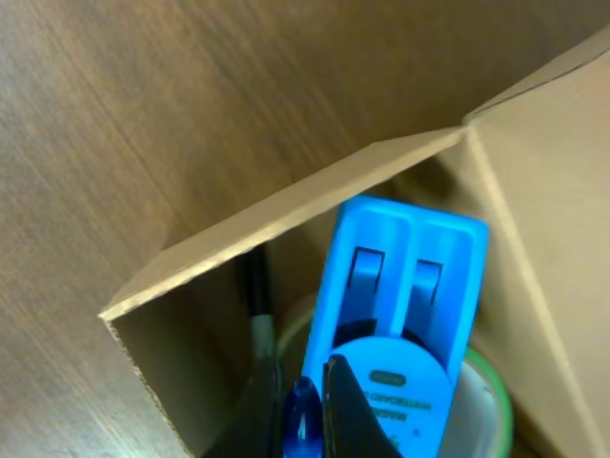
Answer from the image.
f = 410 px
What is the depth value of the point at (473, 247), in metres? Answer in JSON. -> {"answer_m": 0.143}
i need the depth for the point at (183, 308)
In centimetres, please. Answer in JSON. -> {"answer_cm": 21.4}
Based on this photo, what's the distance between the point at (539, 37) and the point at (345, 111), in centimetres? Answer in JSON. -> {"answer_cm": 12.4}
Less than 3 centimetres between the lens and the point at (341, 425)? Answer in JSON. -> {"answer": false}
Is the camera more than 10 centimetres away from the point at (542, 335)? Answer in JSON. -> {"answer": true}
